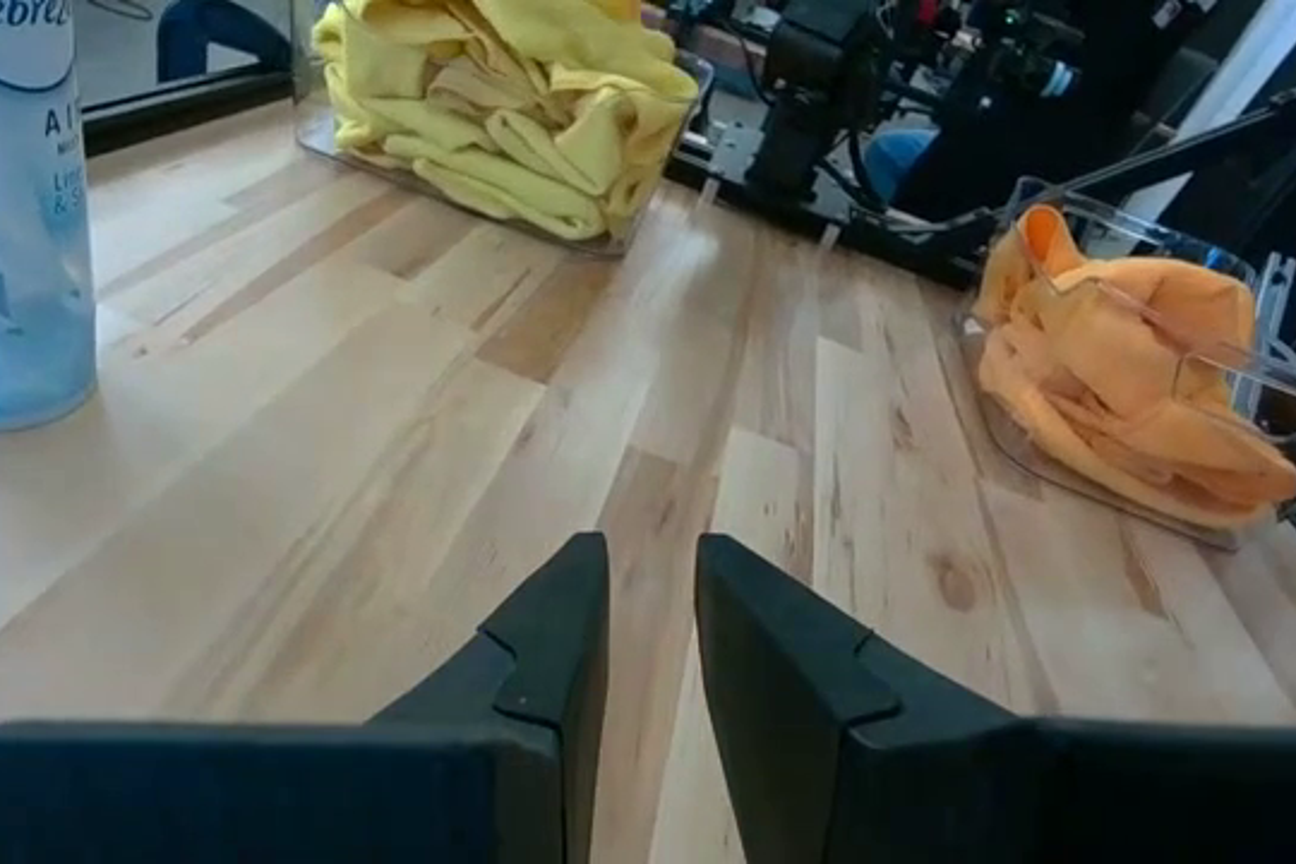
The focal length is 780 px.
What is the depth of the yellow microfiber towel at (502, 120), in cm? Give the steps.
Actual size ≈ 21.1 cm
Edge pixels: (339, 120), (682, 120)
Size in the image = 682 - 339 = 343 px
Depth = focal length · actual size / size in the image = 780 · 21.1 / 343 = 48.0 cm
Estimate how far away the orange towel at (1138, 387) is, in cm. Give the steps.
Actual size ≈ 12.3 cm
Edge pixels: (1101, 486), (1187, 264)
Size in the image = √((1187 - 1101)² + (486 - 264)²) = 238 px
Depth = focal length · actual size / size in the image = 780 · 12.3 / 238 = 40.3 cm
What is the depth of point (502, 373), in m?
0.361
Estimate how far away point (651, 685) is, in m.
0.246
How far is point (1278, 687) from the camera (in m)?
0.341
